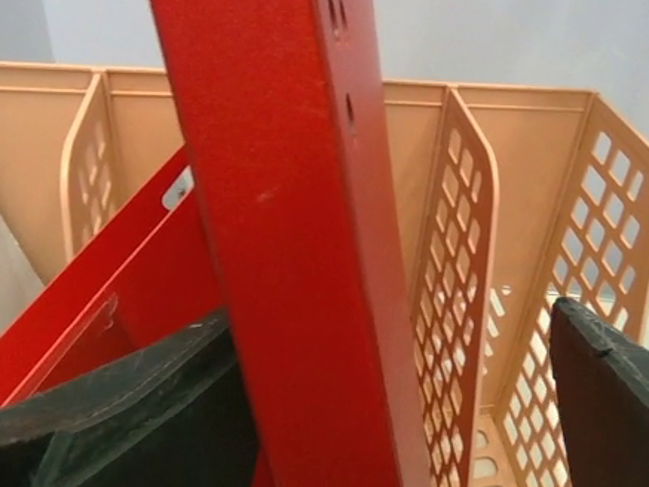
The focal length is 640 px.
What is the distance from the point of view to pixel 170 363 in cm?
10.4

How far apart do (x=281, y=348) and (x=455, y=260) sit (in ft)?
0.761

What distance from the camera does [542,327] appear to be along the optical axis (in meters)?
0.393

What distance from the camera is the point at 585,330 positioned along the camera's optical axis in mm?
113

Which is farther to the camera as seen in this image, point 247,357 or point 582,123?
point 582,123

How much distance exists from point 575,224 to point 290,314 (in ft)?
0.980

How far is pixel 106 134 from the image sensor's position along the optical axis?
31.2 cm

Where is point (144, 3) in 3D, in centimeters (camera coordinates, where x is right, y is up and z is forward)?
(-15.1, 20.6, 57.9)

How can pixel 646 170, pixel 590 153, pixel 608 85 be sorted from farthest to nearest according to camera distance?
pixel 608 85 > pixel 590 153 > pixel 646 170

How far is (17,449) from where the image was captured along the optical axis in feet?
0.219

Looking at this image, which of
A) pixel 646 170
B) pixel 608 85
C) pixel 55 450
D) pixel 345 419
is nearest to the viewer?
pixel 55 450

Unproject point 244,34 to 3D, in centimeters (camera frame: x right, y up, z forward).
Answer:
(-0.9, 2.4, 7.7)

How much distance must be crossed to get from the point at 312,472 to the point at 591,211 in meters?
0.280

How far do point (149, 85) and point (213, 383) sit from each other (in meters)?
0.232

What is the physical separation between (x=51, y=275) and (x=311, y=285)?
12.27 inches

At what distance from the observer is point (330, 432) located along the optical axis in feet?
0.309

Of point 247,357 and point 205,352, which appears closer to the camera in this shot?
point 247,357

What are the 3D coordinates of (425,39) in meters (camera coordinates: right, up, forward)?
(0.089, 0.179, 0.555)

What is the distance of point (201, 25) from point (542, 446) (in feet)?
1.254

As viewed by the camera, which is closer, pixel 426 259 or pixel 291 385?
pixel 291 385

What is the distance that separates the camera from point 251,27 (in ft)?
0.250

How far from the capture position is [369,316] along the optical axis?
8.9 cm

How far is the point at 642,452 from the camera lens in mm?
79
